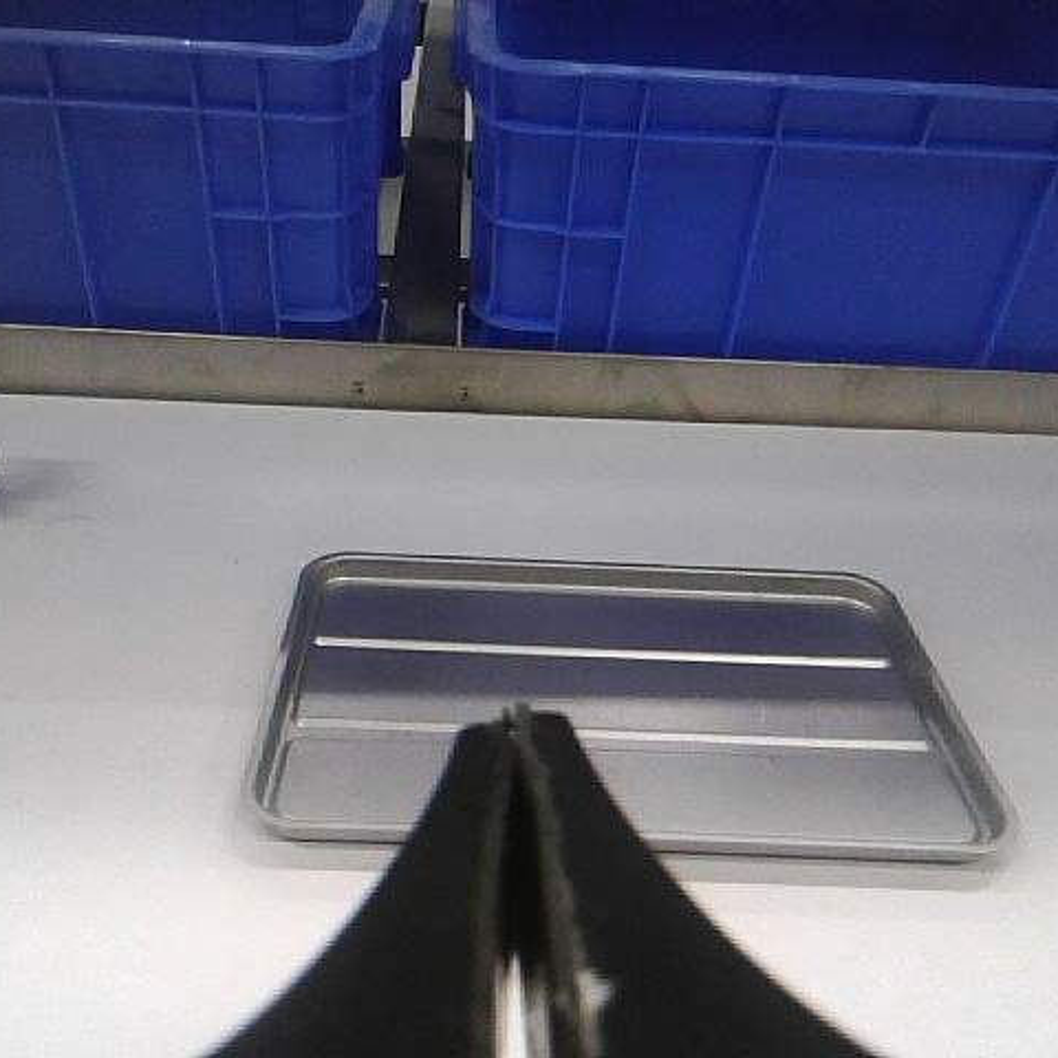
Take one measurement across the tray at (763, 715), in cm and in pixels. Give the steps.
Physical span ≈ 23.6 cm
Opposite edges: (270, 694), (960, 718)
Apparent span = √((960 − 270)² + (718 − 694)²) = 690 px
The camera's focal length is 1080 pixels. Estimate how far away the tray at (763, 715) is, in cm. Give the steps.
Distance from the camera = focal length × physical span / apparent span = 1080 × 23.6 / 690 = 36.9 cm
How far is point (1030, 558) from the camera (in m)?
0.48
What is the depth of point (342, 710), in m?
0.37
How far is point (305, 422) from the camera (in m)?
0.56
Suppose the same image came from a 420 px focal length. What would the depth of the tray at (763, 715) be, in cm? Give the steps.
Distance from the camera = focal length × physical span / apparent span = 420 × 23.6 / 690 = 14.4 cm
